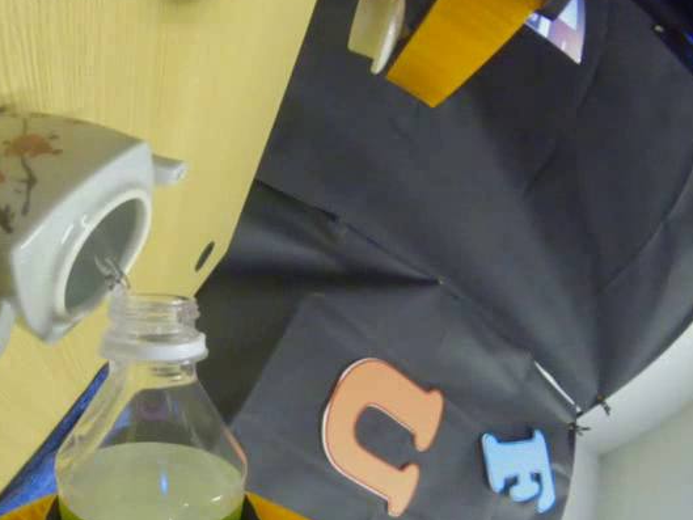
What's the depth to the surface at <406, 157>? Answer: 92.5 cm
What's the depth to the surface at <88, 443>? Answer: 8.8 cm
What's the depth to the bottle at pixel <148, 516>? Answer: 8.0 cm
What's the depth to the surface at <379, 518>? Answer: 67.8 cm
